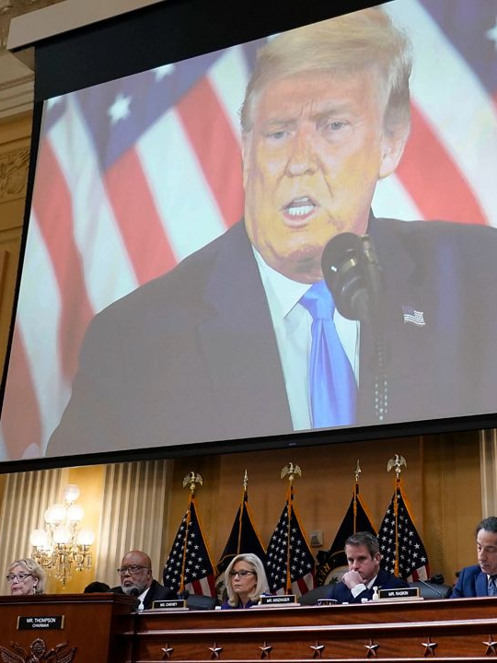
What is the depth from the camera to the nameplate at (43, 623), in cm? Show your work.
Opposite edges: (17, 623), (64, 622)
True size parallel to the image plane: about 19.1 cm
Apparent size = sqrt((64 - 17)^2 + (623 - 622)^2) = 47 px
Focal length: about 1070 px
Distance = focal length * true size / apparent size = 1070 * 19.1 / 47 = 434.8 cm
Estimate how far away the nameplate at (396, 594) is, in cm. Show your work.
Opposite edges: (375, 594), (420, 593)
True size parallel to the image plane: about 17.0 cm
Apparent size = sqrt((420 - 375)^2 + (594 - 593)^2) = 45 px
Distance = focal length * true size / apparent size = 1070 * 17.0 / 45 = 404.2 cm
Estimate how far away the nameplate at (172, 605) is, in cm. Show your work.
Opposite edges: (151, 605), (187, 603)
True size parallel to the image plane: about 15.5 cm
Apparent size = sqrt((187 - 151)^2 + (605 - 603)^2) = 36 px
Distance = focal length * true size / apparent size = 1070 * 15.5 / 36 = 460.7 cm
